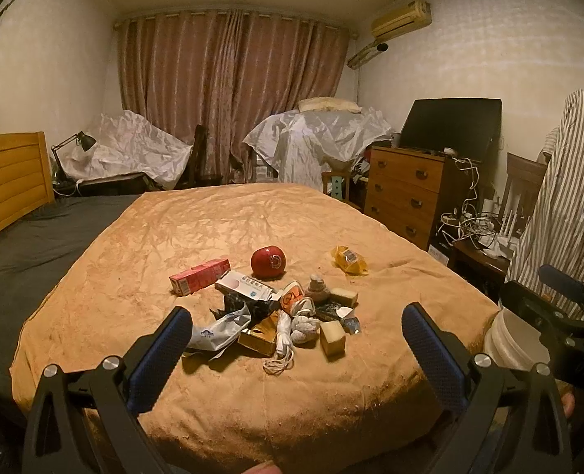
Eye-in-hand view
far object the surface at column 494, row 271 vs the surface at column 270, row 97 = the surface at column 270, row 97
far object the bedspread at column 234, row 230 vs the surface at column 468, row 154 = the surface at column 468, row 154
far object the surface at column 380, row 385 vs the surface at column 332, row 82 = the surface at column 332, row 82
